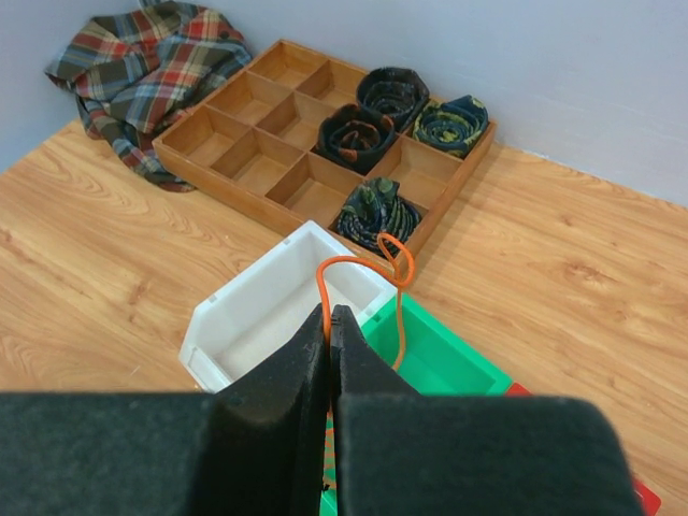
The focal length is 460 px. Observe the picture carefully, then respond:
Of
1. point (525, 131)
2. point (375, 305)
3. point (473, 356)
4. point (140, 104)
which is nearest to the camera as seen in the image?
point (473, 356)

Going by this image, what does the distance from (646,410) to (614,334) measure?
0.075 meters

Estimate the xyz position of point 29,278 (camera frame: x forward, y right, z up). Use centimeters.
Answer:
(54.6, -37.0, -2.5)

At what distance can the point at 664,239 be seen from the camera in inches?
20.32

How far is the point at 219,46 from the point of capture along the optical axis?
27.26 inches

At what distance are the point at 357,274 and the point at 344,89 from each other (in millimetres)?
348

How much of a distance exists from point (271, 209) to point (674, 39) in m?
0.432

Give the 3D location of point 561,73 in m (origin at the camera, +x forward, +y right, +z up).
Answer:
(0.508, 0.243, 0.206)

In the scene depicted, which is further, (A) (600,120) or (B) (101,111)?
(B) (101,111)

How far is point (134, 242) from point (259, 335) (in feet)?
0.696

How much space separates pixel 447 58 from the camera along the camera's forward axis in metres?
0.569

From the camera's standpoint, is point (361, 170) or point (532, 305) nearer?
point (532, 305)

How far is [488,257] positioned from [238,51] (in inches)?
19.22

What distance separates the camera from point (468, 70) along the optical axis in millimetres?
566

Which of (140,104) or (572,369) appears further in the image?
(140,104)

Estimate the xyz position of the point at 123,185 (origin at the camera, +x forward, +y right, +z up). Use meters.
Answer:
(0.623, -0.297, 0.097)

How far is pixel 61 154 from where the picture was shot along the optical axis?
2.188ft

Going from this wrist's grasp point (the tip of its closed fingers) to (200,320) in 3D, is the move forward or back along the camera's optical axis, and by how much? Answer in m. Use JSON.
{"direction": "forward", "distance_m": 0.269}

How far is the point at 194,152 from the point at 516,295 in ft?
1.466

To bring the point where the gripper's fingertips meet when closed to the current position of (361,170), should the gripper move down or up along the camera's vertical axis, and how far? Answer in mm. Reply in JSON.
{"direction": "up", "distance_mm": 121}

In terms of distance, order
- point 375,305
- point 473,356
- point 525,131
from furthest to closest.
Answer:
point 525,131 > point 375,305 > point 473,356

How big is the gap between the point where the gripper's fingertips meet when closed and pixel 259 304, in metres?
0.333

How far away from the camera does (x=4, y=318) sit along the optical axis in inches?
20.39

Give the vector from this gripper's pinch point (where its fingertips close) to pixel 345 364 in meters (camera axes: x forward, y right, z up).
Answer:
(-0.057, 0.003, -0.003)

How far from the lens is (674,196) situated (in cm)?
53.7

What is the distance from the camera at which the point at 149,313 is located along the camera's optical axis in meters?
0.509

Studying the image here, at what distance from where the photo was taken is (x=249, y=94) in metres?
0.663
